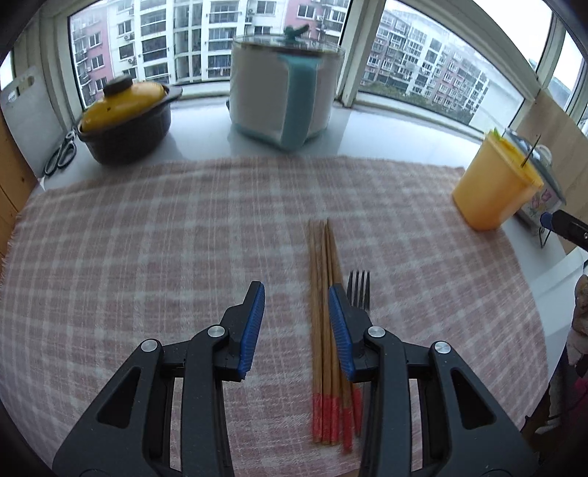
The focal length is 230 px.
[request] How far apart are pixel (296, 127) and pixel (395, 113) in real space, point to point? Give it in inches. Roughly is fine.
[reply] 16 inches.
[request] How far is pixel (419, 157) from me, looking through this camera? Give it in inches. Roughly is fine.
[reply] 15 inches.
[request] Which is nearer to us in this shot, pixel (247, 155) or pixel (395, 113)?
[reply] Pixel (247, 155).
[request] Q: distance between pixel (301, 329) and pixel (256, 59)? Give it in inches. Roughly is fine.
[reply] 12 inches.
[request] what depth is pixel (301, 329) at
Give it in inches. Roughly is fine.
[reply] 7 inches.
[request] Does pixel (218, 352) appear closer to the camera than pixel (256, 59) in this picture?
[reply] Yes.
